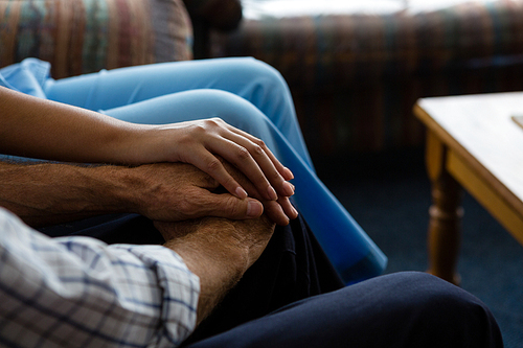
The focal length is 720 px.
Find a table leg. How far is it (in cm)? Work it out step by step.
Location: (442, 214)
Endpoints: (436, 136), (448, 280)
Apparent size = √((448 − 436)² + (280 − 136)²) = 144 px
True size ≈ 35.0 cm
Depth = focal length × true size ÷ apparent size = 720 × 35.0 ÷ 144 = 175.0 cm
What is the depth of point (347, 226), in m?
1.22
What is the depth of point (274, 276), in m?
0.96
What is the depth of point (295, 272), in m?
0.97
